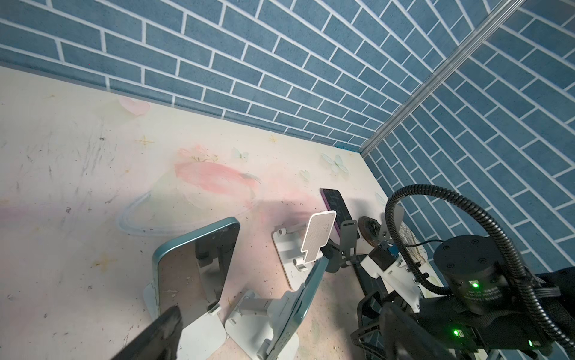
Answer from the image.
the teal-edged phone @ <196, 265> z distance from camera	170 millimetres
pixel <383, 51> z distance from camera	567 millimetres
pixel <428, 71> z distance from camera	683 millimetres
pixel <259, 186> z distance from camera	468 millimetres
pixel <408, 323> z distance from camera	77 millimetres
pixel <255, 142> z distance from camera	550 millimetres
